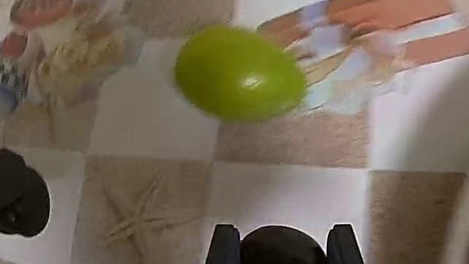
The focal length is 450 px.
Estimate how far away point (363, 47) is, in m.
0.196
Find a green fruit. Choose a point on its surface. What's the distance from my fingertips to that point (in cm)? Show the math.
Where the fingertips would meet: pixel (281, 246), depth ~ 12.9 cm
Green fruit: pixel (229, 72), depth ~ 16.7 cm
Ahead = object depth - fingertip depth = 16.7 - 12.9 = 3.8 cm
Right of the fingertips ~ -1.9 cm
Down from the fingertips ~ -5.6 cm
Distance = sqrt(ahead**2 + right**2 + down**2) = sqrt(3.8**2 + (-1.9)**2 + (-5.6)**2) = 7.0 cm
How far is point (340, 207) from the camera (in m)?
0.175
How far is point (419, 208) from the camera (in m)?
0.169
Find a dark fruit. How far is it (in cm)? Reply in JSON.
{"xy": [282, 262], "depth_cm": 11.6}
